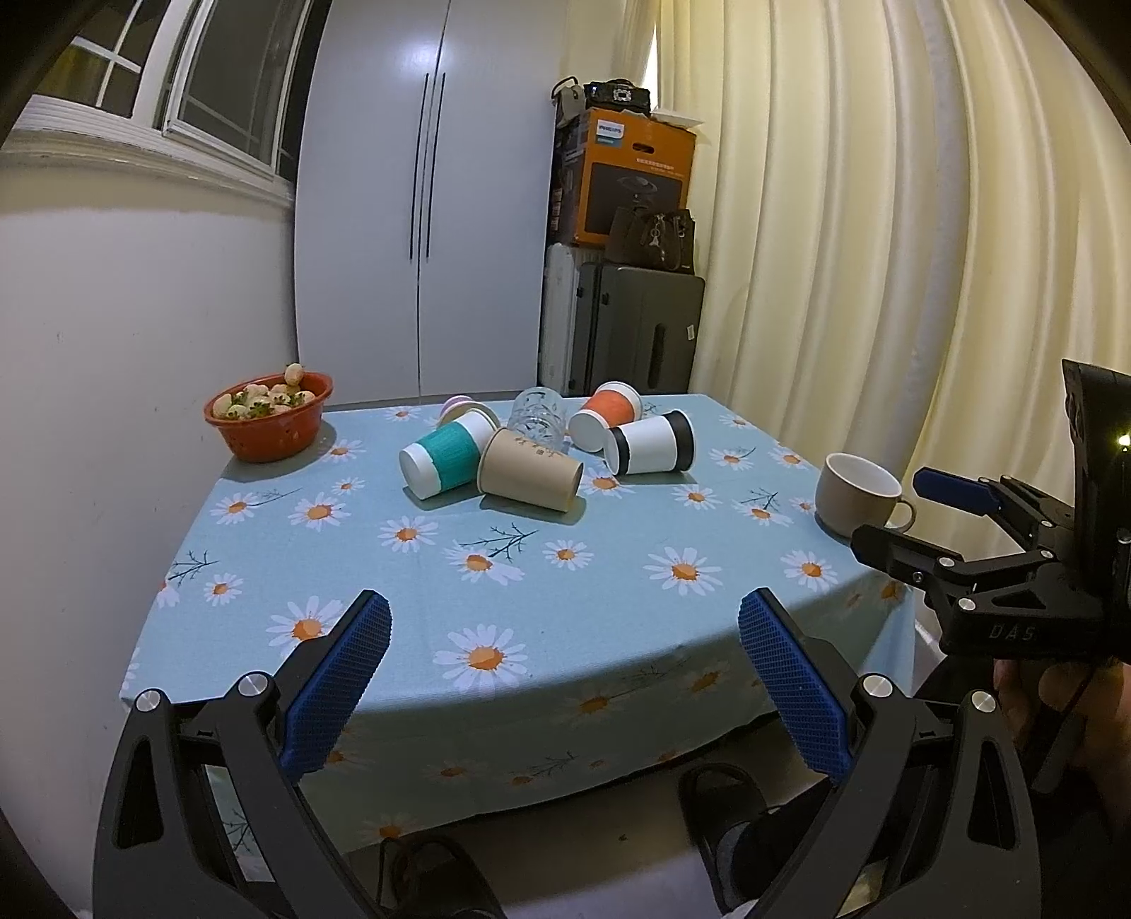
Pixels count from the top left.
Operator: Could you estimate how far the teal-banded cup at column 442, row 461 is from the camera (centimeters)? No need to be exact. Return JSON.
Robot: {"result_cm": 41}
Operator: Is the breadth of the teal-banded cup at column 442, row 461 smaller than 4 cm? Return JSON.
Robot: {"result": false}
Operator: Please tell me how long the kraft paper cup at column 524, row 470 is. I need it in centimeters. No need to be exact. Return JSON.
Robot: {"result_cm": 9}
Operator: Do you know how wide the kraft paper cup at column 524, row 470 is (centimeters)? No need to be exact. Return JSON.
Robot: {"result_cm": 6}
